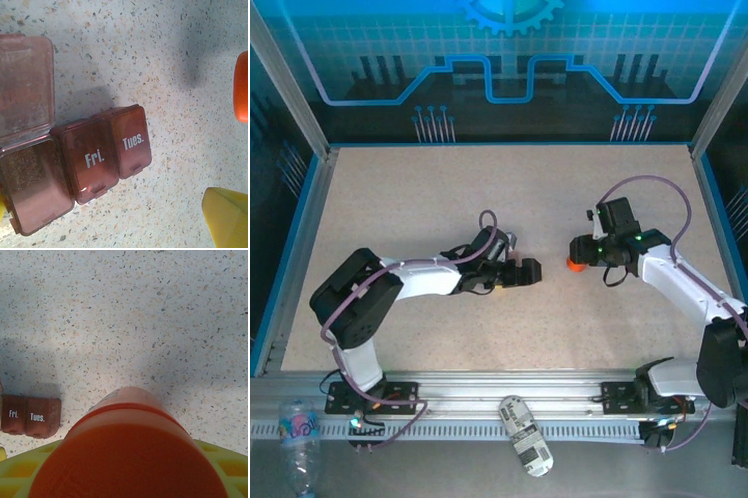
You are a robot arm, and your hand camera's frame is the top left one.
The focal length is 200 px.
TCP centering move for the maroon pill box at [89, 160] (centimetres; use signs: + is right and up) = -1, 1
